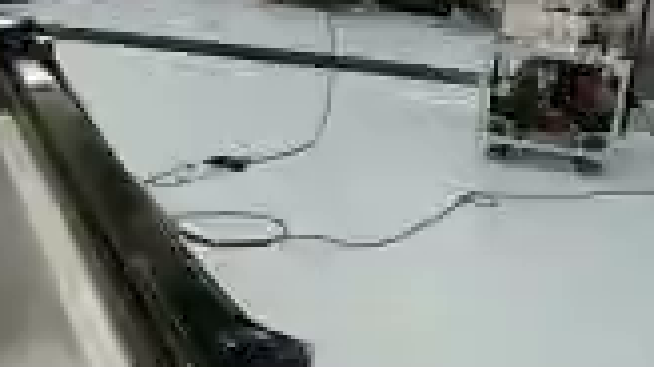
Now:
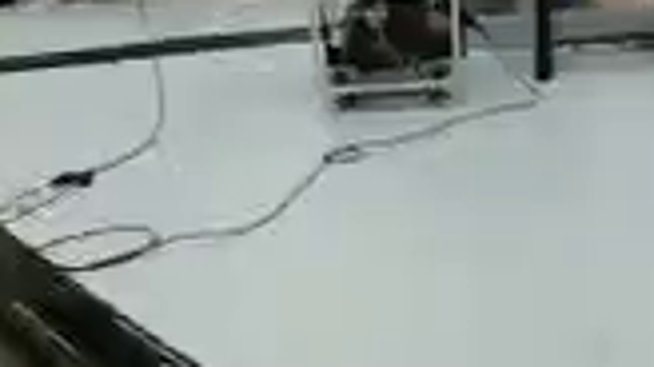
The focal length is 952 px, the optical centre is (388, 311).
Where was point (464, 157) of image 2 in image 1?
[597, 226]
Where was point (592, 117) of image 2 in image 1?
out of view
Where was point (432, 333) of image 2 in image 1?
out of view
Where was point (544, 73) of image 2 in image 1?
out of view
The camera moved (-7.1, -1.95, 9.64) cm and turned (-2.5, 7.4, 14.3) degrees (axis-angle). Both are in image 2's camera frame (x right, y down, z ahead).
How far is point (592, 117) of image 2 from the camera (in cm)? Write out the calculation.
In image 1: out of view, so can't triangulate
Estimated depth ≈ 317.8 cm
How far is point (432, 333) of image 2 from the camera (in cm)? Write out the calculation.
In image 1: out of view, so can't triangulate
Estimated depth ≈ 196.1 cm
